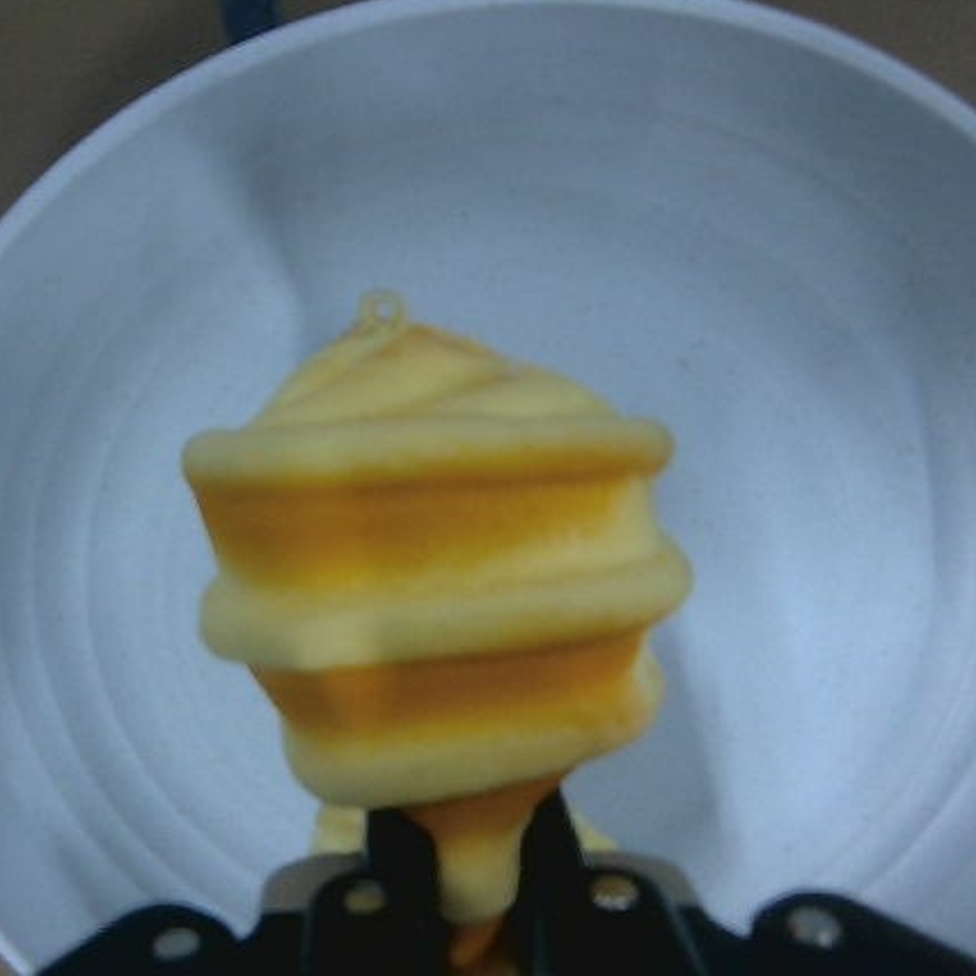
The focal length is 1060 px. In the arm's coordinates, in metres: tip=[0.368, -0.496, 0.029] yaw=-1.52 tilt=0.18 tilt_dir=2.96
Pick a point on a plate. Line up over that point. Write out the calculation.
Plate: pixel (690, 202)
Spot straight below the gripper: (453, 702)
Gap right in the image ≈ 0.036 m
Gap up in the image ≈ 0.088 m
Image right, in the arm's axes = (cos(yaw), sin(yaw)) = (cos(-1.52), sin(-1.52)) = (0.051, -0.999)
Image up, in the arm's axes = (-sin(yaw), cos(yaw)) = (0.999, 0.051)
Move = gap right × image right + gap up × image up = 0.036 × (0.051, -0.999) + 0.088 × (0.999, 0.051) = (0.090, -0.031) m
New position = tip + move = (0.368, -0.496) + (0.090, -0.031) = (0.458, -0.527) m
Length of the move = √(0.090² + (-0.031)²) = 0.095 m
Lined up before moving (within 0.02 m)? 0.095 ≥ 0.02, so no
